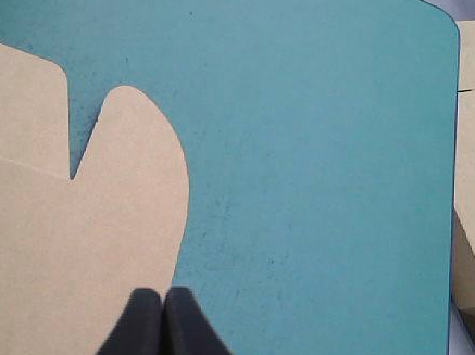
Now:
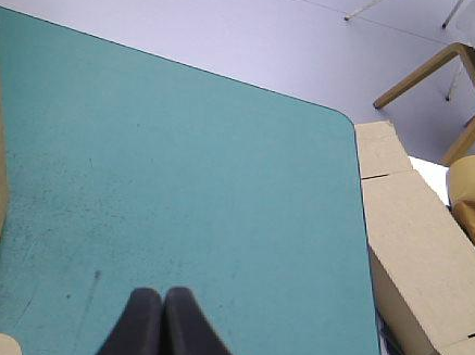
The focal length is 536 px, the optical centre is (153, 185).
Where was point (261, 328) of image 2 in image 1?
[317, 291]
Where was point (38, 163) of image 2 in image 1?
[60, 60]
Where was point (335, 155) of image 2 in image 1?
[431, 71]
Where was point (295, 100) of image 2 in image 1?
out of view
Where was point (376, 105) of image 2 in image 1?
out of view
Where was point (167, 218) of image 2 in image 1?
[218, 145]
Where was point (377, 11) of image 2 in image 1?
out of view
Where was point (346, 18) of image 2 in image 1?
out of view
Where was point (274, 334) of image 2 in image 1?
[331, 300]
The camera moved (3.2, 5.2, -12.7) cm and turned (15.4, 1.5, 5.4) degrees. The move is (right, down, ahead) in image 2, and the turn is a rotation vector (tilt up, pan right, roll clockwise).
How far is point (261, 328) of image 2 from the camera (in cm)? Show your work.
In image 1: (317, 291)
Lens distortion: small
Without the rotation = (317, 291) rotated by (-15.4, -1.5, -5.4) degrees = (333, 434)
Shift in y = 434 - 328 = 106 px
Pixels from centre = 434 - 185 = 249 px
Depth = (focal length * move down - pixels from centre * move ahead) / shift = (536 * 5.2 - 249 * (-12.7)) / 106 = (2787.2 - (-3162.3)) / 106 = 5949.5 / 106 = 56.1 cm
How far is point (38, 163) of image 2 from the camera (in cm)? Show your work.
In image 1: (60, 60)
Lens distortion: small
Without the rotation = (60, 60) rotated by (-15.4, -1.5, -5.4) degrees = (43, 216)
Shift in y = 216 - 163 = 53 px
Pixels from centre = 216 - 185 = 31 px
Depth = (focal length * move down - pixels from centre * move ahead) / shift = (536 * 5.2 - 31 * (-12.7)) / 53 = (2787.2 - (-393.7)) / 53 = 3180.9 / 53 = 60.0 cm
